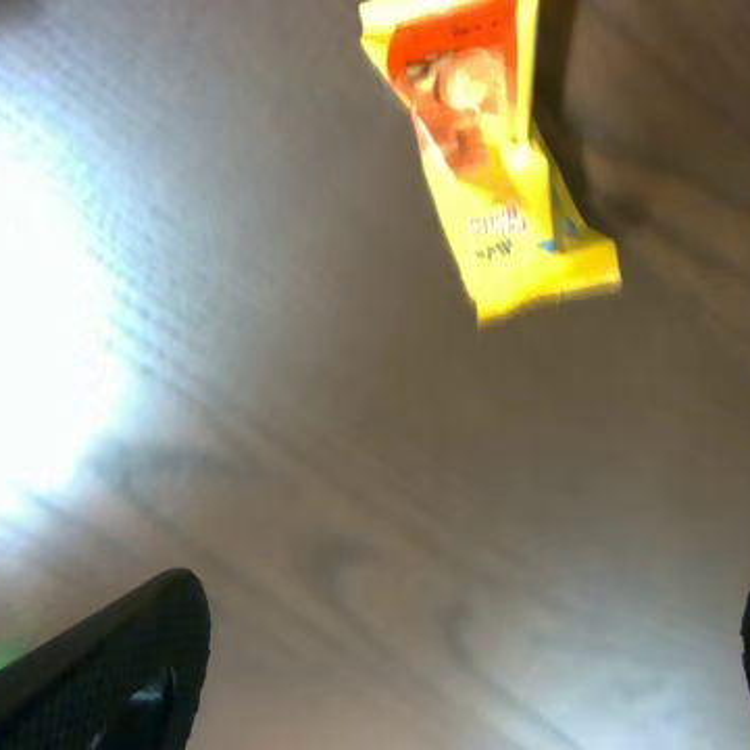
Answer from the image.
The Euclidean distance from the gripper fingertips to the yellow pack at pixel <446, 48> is 178 mm.
